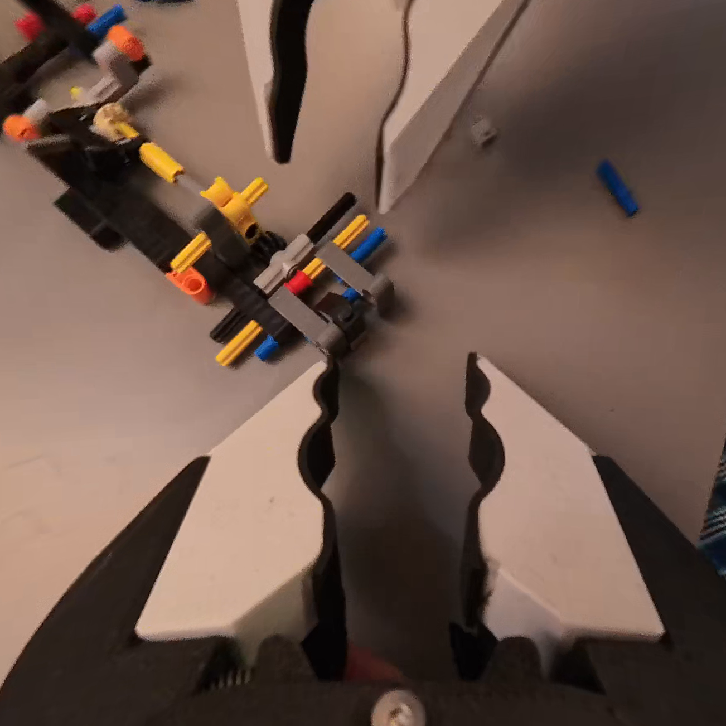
(1) The point at x=38, y=13 farther than the point at x=263, y=396 by? A rough figure will do.
Solution: 31 millimeters
(2) Depth of the blue pin at x=620, y=195 from the viewer? A rough figure will do.
Solution: 174 millimeters
(3) Distance of the lego assembly at x=266, y=272 from the lens? A rough figure will do.
Solution: 161 millimeters
